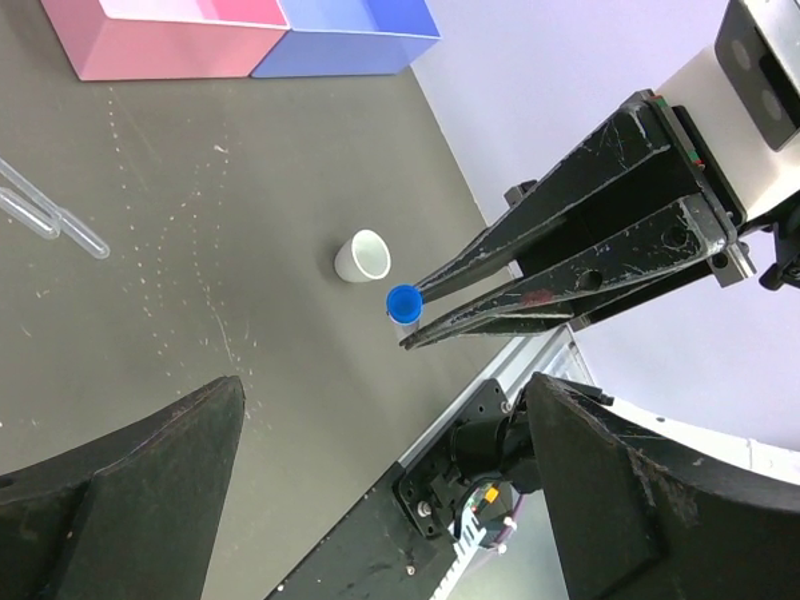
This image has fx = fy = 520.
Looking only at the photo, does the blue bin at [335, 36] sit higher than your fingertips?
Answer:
yes
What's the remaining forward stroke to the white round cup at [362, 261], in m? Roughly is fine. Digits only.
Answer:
0.26
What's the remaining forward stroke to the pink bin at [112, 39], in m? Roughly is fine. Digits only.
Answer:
0.27
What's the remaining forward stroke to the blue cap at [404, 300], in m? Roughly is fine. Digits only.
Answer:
0.04
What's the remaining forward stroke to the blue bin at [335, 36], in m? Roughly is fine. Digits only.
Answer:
0.41
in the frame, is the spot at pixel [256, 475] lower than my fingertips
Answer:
yes
